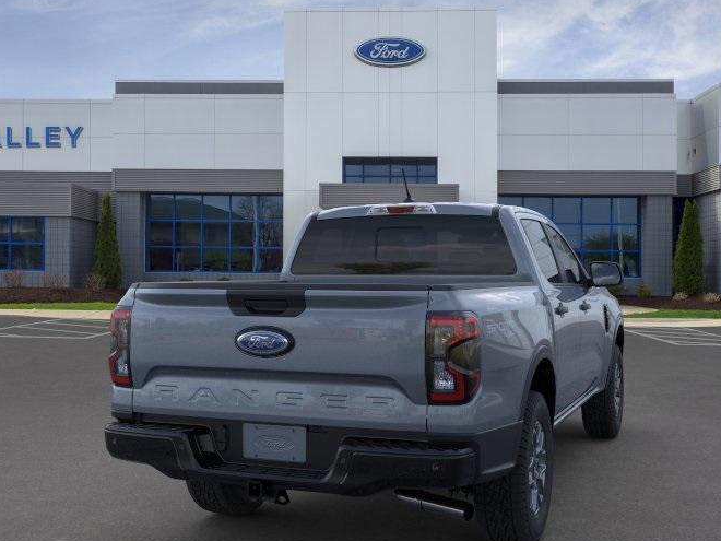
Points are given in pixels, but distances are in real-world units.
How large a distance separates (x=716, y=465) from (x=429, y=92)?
24.5 m

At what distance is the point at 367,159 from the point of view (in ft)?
97.8

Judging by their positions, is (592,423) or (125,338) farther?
(592,423)

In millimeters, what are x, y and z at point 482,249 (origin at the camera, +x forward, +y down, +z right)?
(5200, -135, 789)

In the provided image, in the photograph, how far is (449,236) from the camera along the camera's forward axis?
5.29 metres

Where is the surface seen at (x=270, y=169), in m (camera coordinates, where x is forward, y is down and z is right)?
(31.39, -3.93, -3.52)

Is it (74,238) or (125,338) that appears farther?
(74,238)

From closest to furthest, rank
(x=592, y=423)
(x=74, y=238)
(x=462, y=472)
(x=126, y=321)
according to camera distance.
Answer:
(x=462, y=472) → (x=126, y=321) → (x=592, y=423) → (x=74, y=238)

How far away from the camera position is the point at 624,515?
16.2 feet

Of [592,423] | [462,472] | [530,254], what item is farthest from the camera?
[592,423]

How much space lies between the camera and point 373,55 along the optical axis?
29.1 m

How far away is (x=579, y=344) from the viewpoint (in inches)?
222

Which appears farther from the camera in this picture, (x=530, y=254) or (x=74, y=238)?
(x=74, y=238)

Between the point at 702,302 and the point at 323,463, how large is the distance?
26.0 metres

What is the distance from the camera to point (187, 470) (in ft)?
12.8

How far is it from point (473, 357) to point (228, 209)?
96.8 ft

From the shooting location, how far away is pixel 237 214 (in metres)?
32.4

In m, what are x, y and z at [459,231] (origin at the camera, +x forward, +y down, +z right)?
(5.29, -0.26, 0.65)

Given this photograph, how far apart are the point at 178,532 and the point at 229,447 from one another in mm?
1050

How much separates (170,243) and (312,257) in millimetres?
27846

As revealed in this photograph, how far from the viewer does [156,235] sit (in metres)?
32.5

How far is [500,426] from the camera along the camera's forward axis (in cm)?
381

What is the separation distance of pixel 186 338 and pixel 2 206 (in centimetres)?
2951
